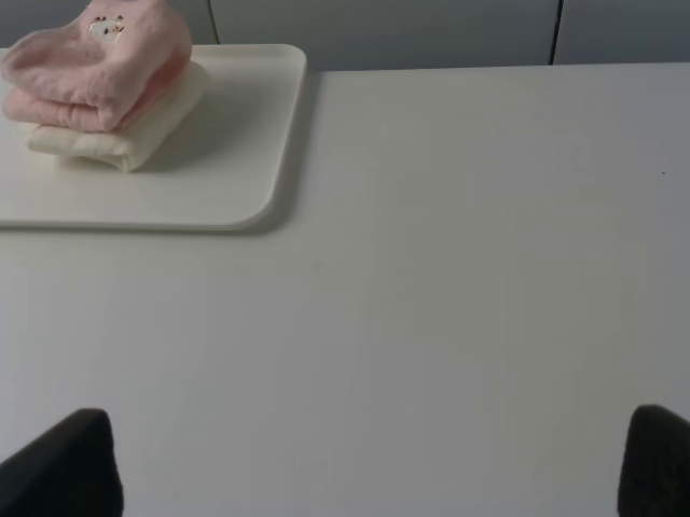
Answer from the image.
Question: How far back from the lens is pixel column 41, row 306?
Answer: Pixel column 41, row 306 sits about 474mm away.

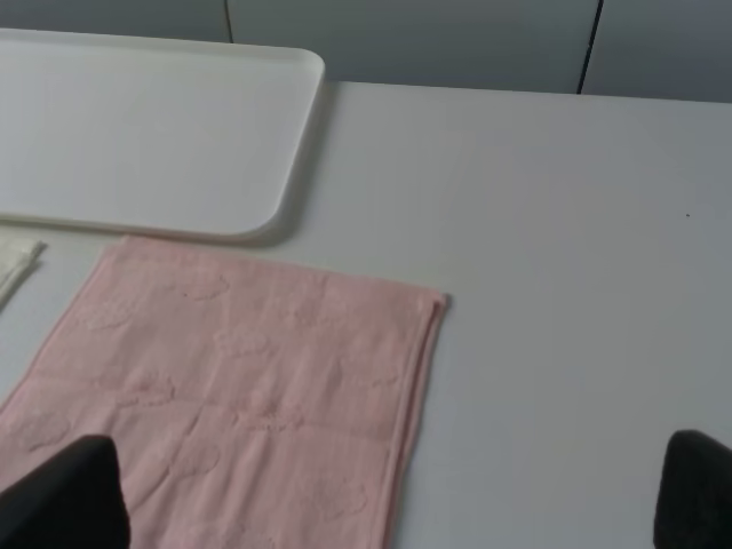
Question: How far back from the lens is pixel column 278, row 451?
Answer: Pixel column 278, row 451 sits about 402mm away.

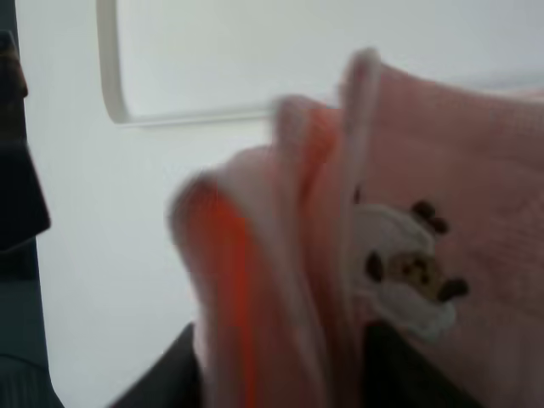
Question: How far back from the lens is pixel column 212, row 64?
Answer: Pixel column 212, row 64 sits about 294mm away.

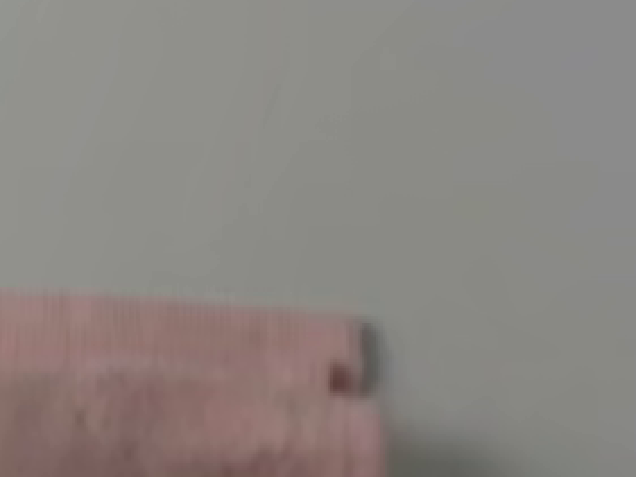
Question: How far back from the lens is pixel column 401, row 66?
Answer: Pixel column 401, row 66 sits about 312mm away.

